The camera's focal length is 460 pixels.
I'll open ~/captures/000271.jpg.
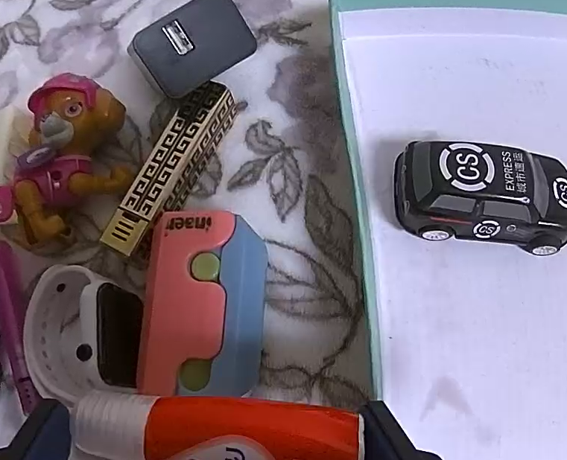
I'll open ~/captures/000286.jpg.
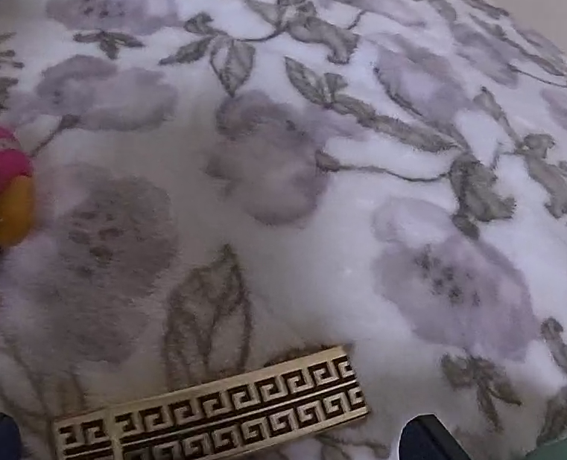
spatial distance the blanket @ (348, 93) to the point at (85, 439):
16.8 centimeters
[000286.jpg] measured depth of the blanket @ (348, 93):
19.5 centimeters
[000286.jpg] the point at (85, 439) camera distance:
10.0 centimeters
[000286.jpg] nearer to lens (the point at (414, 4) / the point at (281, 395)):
The point at (281, 395)
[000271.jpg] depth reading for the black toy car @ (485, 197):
13.5 centimeters
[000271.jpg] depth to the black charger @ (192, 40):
15.7 centimeters
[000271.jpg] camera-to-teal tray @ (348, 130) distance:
14.9 centimeters
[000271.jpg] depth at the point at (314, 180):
17.6 centimeters
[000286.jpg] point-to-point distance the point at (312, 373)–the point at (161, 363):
4.2 centimeters
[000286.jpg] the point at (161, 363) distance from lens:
11.7 centimeters
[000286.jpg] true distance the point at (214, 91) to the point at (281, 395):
12.3 centimeters
